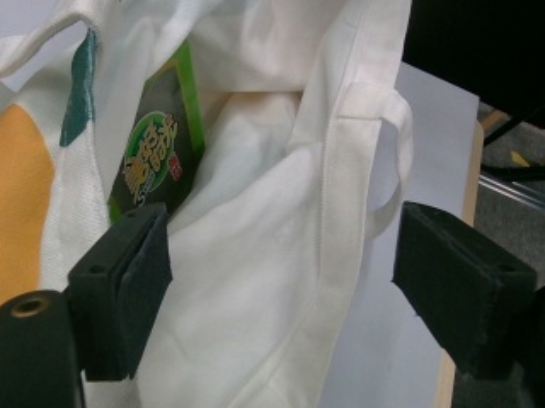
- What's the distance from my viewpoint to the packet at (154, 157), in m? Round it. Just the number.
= 0.22
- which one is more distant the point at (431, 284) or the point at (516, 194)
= point at (516, 194)
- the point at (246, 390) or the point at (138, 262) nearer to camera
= point at (138, 262)
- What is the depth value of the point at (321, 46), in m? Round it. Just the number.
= 0.27
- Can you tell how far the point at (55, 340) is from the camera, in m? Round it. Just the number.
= 0.05
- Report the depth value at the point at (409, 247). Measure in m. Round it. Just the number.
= 0.10
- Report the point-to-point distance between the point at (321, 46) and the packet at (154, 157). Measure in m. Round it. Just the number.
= 0.14
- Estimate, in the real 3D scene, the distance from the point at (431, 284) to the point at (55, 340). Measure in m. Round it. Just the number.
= 0.08
